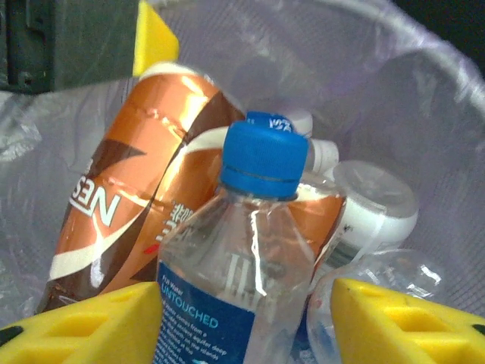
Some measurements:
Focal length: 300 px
<question>Compute the lateral displacement of the blue-capped bottle at 258,228 from the center of the fingertips. No need to be exact. Tell me briefly.</question>
<answer>I'd say 4 mm right.</answer>
<question>What's the along-axis gap between the gripper tips and the blue-capped bottle at 258,228? No need to be exact. Tell me briefly.</question>
<answer>11 mm more.</answer>
<question>In the hand cam, gripper up or down to aim squarely at the blue-capped bottle at 258,228? Tell me briefly.</question>
<answer>I'd say up.</answer>
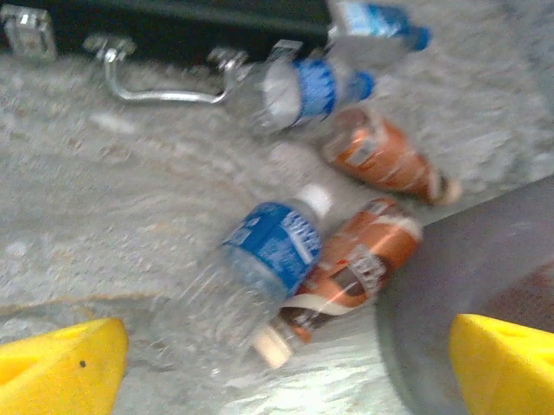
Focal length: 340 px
<question>Compute the lateral displacement of the blue-label bottle at 268,251 from the center of the fingertips. No need to be exact. Tell me briefly.</question>
<answer>I'd say 11 mm left.</answer>
<question>What's the along-axis gap between the gripper tips and the blue-label bottle at 268,251? No need to be exact. Tell me briefly.</question>
<answer>123 mm more.</answer>
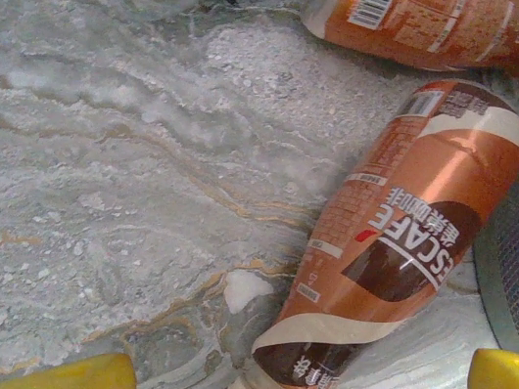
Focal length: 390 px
<question>Compute the lateral displacement of the orange coffee bottle at 398,238 from the center of the fingertips. No need to be exact. Tell me briefly.</question>
<answer>I'd say 34 mm right.</answer>
<question>What's the along-axis gap between the gripper tips and the orange coffee bottle at 398,238? No need to be exact. Tell me briefly.</question>
<answer>51 mm more.</answer>
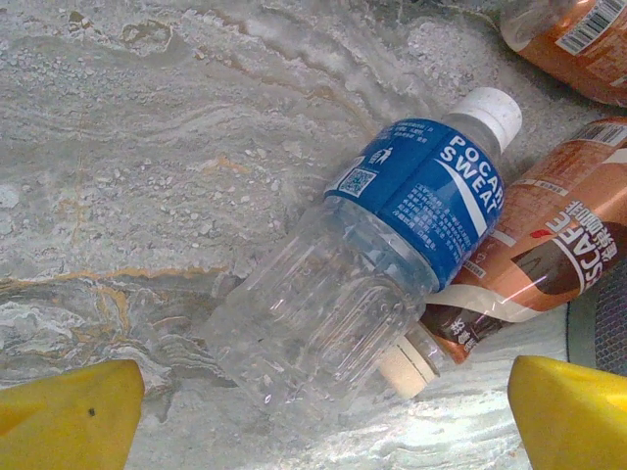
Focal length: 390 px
<question>Compute the lateral displacement of the brown-labelled bottle at 549,246 from the center of the fingertips. No need to be exact. Tell me briefly.</question>
<answer>I'd say 93 mm right.</answer>
<question>What's the along-axis gap between the gripper tips and the blue-labelled bottle at 392,256? No need to be exact. Tell me briefly.</question>
<answer>52 mm more.</answer>
